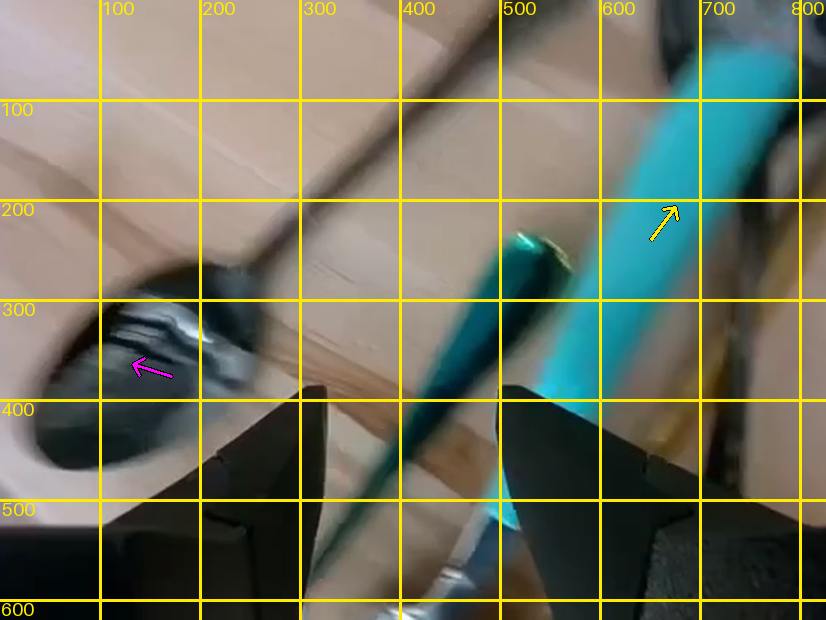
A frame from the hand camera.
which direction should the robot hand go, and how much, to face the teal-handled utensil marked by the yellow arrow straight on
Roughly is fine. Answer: Right by 5 centimeters, up by 4 centimeters.
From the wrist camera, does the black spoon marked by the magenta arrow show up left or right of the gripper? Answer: Left.
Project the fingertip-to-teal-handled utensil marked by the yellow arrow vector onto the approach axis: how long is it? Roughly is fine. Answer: 2 centimeters.
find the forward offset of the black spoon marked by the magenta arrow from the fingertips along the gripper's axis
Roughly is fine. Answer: 3 centimeters.
